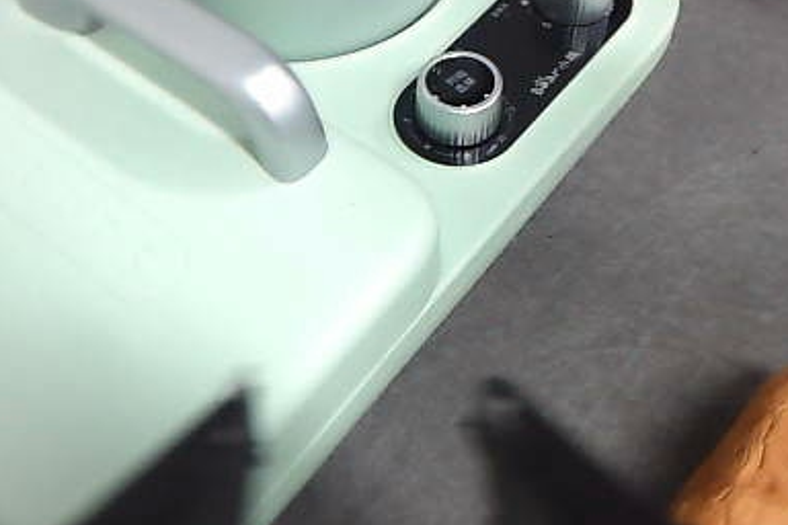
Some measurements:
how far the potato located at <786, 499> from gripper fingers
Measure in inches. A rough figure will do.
9 in.
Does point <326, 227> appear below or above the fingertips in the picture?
Above.
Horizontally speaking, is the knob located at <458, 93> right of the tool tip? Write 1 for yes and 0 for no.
1
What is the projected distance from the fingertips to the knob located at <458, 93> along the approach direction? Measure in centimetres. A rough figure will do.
23 cm.
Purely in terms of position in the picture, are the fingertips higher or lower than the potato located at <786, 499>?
Higher.
